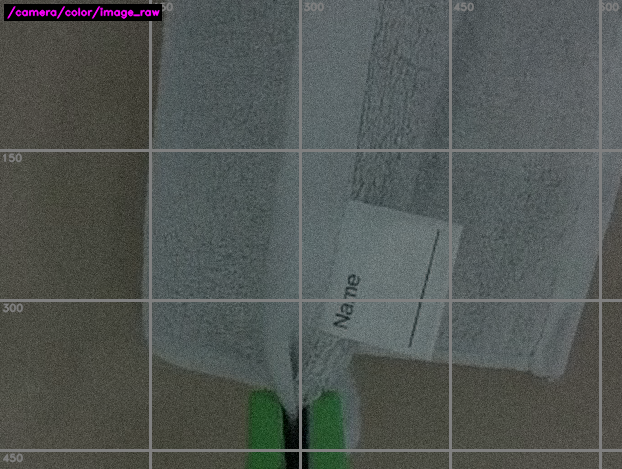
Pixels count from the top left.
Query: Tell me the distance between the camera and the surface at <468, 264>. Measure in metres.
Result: 0.259 m
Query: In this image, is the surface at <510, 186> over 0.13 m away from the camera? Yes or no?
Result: yes
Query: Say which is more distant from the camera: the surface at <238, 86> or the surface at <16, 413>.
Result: the surface at <16, 413>
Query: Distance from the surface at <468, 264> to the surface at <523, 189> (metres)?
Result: 0.037 m
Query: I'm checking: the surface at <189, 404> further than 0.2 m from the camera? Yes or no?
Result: yes
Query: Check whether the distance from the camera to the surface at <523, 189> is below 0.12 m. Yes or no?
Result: no
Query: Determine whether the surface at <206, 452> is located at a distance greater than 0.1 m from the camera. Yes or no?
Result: yes
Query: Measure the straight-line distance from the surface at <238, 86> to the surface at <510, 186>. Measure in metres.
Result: 0.117 m
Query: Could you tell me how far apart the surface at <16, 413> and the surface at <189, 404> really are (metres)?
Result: 0.075 m
